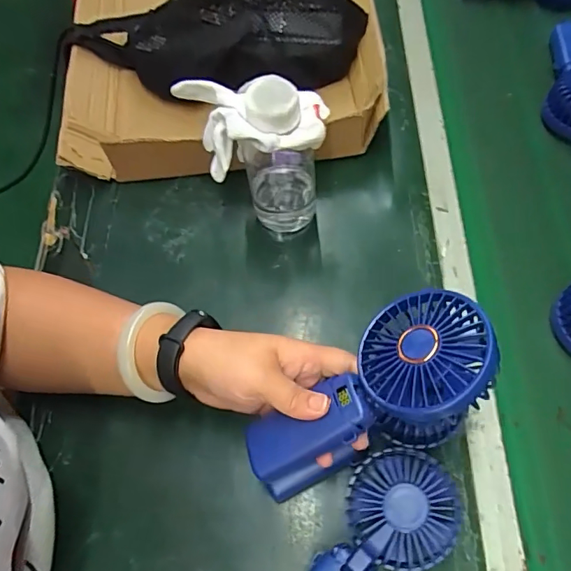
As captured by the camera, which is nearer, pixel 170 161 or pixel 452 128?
pixel 170 161

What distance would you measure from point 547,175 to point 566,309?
0.607 ft

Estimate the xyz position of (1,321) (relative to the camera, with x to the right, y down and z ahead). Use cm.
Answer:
(-20.5, 2.8, 35.8)

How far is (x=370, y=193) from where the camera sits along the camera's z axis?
521 millimetres

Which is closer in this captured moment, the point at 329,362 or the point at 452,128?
the point at 329,362

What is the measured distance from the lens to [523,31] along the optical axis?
636 mm

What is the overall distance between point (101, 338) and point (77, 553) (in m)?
0.173

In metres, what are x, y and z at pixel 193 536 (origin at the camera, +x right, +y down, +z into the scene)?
(-0.072, 0.201, 0.367)

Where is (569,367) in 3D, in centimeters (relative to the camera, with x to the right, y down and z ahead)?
(26.5, 7.8, 41.8)

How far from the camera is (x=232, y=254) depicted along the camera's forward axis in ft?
1.637

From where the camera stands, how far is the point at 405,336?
0.298m

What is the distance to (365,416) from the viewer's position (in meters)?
0.303

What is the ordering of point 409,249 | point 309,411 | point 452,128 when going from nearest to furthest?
point 309,411, point 409,249, point 452,128

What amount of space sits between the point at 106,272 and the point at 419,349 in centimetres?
34.2

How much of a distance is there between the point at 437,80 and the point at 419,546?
54.3cm

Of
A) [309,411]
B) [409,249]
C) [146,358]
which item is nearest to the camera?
[309,411]

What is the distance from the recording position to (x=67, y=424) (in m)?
0.424

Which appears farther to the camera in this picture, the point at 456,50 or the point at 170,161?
the point at 456,50

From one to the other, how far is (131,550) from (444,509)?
9.63 inches

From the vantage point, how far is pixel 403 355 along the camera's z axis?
0.291m

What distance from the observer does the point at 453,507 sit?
1.052 ft

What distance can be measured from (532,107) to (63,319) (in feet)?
1.842

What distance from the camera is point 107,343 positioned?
0.357 meters
